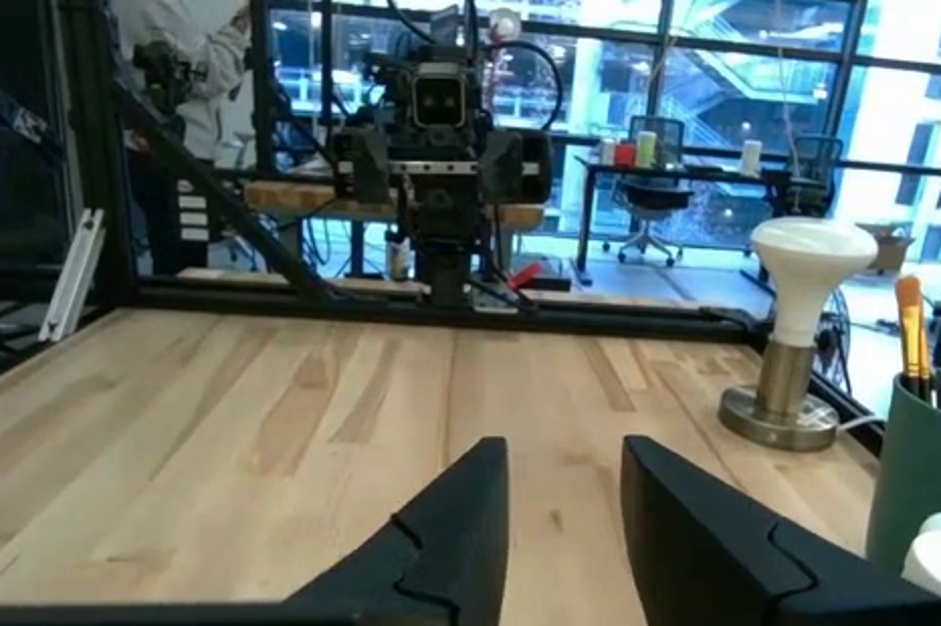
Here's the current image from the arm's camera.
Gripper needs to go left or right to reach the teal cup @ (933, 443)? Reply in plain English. In the photo, the teal cup @ (933, 443) is found to the right of the gripper.
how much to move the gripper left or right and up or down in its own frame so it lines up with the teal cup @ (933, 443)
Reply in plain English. The alignment correction needed for the teal cup @ (933, 443) in the end effector's frame is 19.4 cm to the right and 9.4 cm down.
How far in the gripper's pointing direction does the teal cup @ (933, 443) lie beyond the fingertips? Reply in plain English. The remaining forward travel before the fingers are even with the teal cup @ (933, 443) is 19.0 cm.
